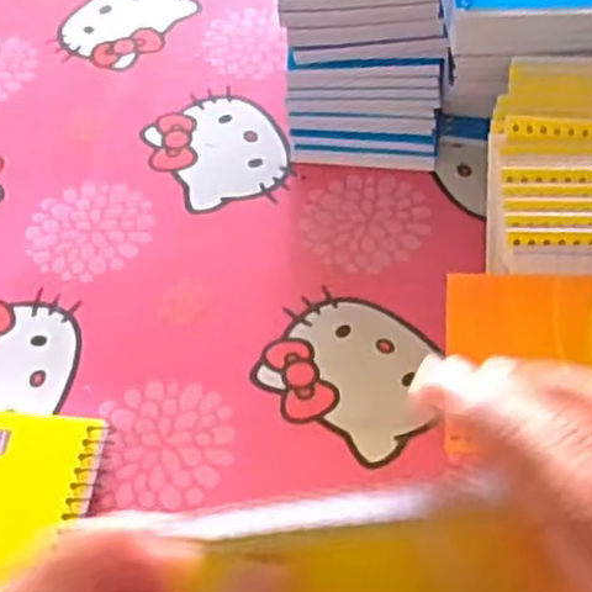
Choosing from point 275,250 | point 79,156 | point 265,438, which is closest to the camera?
point 265,438

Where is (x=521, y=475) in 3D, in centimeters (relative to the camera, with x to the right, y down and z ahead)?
(5.0, 4.0, 18.8)

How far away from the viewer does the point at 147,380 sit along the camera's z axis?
0.407 meters

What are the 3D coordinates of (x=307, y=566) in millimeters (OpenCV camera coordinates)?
(3, 69, 223)

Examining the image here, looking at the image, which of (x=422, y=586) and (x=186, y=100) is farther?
(x=186, y=100)

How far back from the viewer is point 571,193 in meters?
0.362

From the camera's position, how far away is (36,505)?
371mm

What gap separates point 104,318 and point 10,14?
249mm

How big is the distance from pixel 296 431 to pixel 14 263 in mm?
179

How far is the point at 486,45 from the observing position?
402mm

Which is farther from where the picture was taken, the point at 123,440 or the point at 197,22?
the point at 197,22

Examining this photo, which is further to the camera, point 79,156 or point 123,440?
point 79,156

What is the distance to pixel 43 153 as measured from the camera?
484 millimetres

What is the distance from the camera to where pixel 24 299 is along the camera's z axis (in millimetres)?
436

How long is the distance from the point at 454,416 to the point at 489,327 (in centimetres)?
17.4

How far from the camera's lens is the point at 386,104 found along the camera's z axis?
443mm

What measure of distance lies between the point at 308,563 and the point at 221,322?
20.8cm

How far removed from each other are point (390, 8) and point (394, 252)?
12.4cm

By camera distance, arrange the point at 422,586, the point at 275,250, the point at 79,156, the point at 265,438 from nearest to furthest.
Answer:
the point at 422,586, the point at 265,438, the point at 275,250, the point at 79,156

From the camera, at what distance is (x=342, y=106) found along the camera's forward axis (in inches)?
17.53

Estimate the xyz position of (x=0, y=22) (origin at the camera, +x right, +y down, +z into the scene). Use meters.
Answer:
(-0.193, -0.179, 0.544)

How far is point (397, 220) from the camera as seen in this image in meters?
0.438

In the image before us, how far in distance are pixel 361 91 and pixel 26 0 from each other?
259mm
